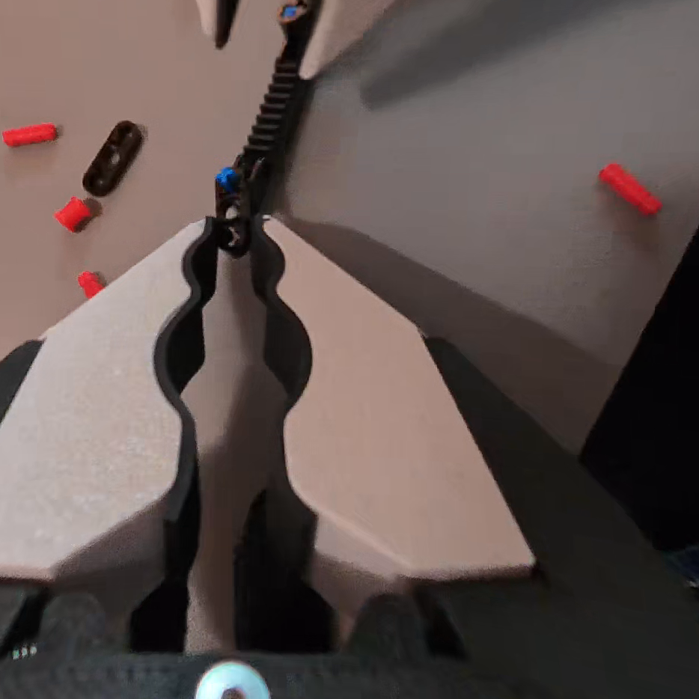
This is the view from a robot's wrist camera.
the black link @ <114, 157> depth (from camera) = 16 cm
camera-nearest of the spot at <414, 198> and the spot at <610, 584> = the spot at <610, 584>
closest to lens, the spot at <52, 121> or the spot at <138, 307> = the spot at <138, 307>
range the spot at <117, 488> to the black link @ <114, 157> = 12 cm
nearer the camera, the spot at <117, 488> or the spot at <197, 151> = the spot at <117, 488>
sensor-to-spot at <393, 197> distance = 16 cm
